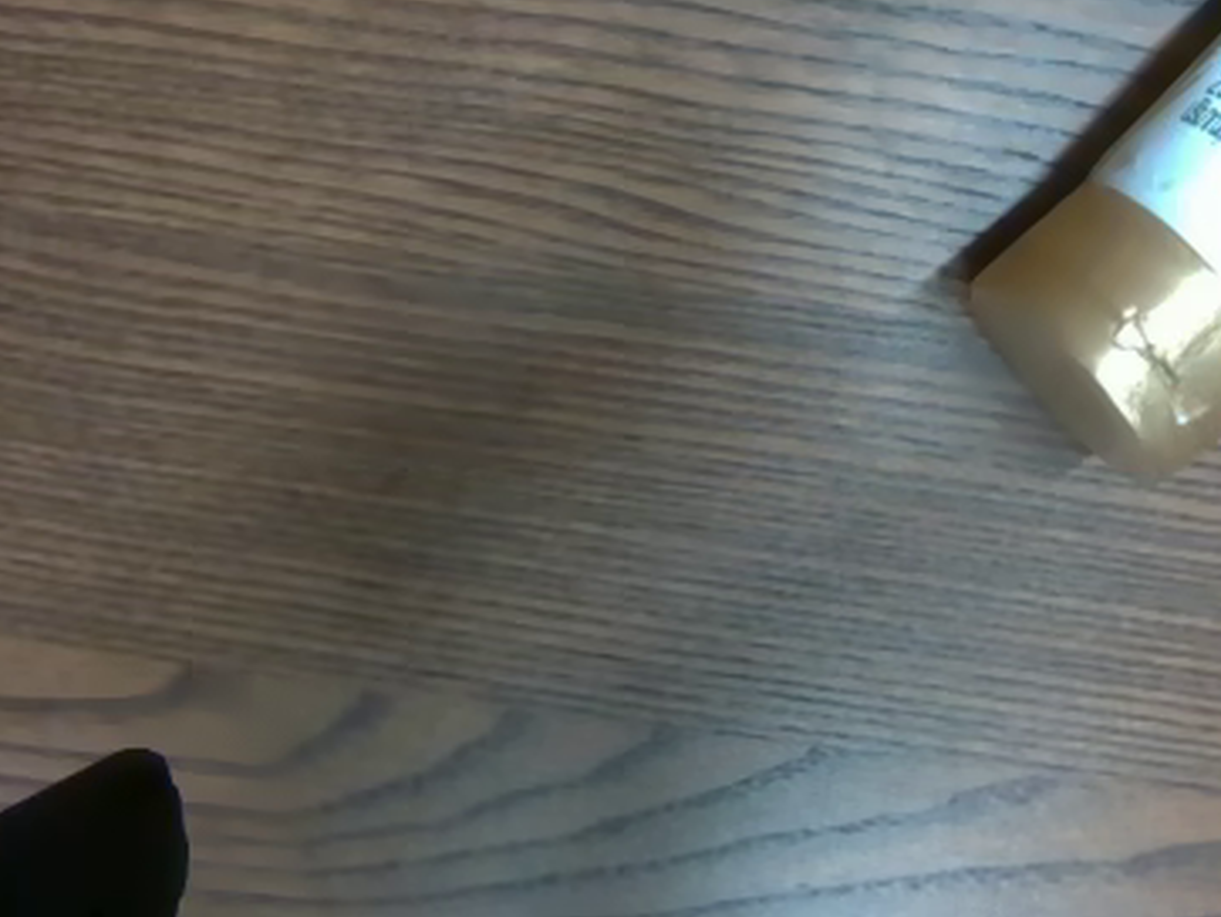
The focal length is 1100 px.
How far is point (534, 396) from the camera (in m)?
0.221
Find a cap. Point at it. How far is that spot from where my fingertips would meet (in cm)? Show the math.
Where the fingertips would meet: pixel (724, 816), depth: about 9.5 cm
Cap: pixel (1118, 325), depth: about 16.8 cm
Forward = object depth - fingertip depth = 16.8 - 9.5 = 7.3 cm
Right of the fingertips: about 6.0 cm
Down from the fingertips: about -5.0 cm
Total distance = sqrt(forward^2 + right^2 + down^2) = sqrt(7.3^2 + 6.0^2 + (-5.0)^2) = 10.7 cm
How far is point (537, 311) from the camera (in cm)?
21.8
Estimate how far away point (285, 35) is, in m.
0.211
